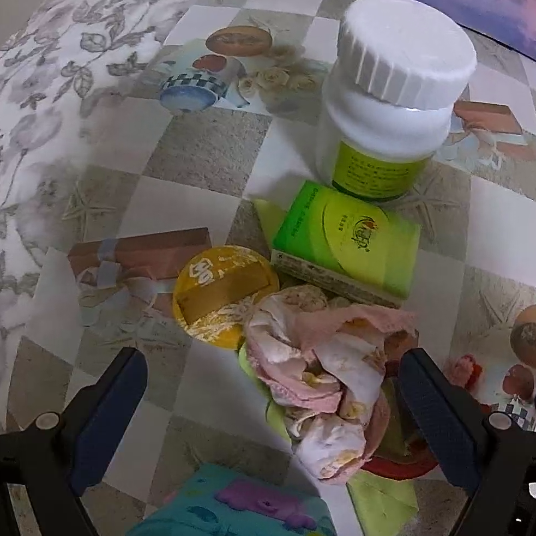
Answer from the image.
Prompt: How wide must the gripper open to fit around the green tissue pack? A rough figure will do.
Response: 62 mm

Prompt: Distance between the white bottle seen at (395, 83) and the green tissue pack seen at (352, 247) please
A rough figure will do.
Response: 72 mm

Prompt: Please tell me the depth of the white bottle as seen from the camera. A rough figure will do.
Response: 89 mm

Prompt: Need depth of the green tissue pack from the camera. A rough figure will do.
Response: 141 mm

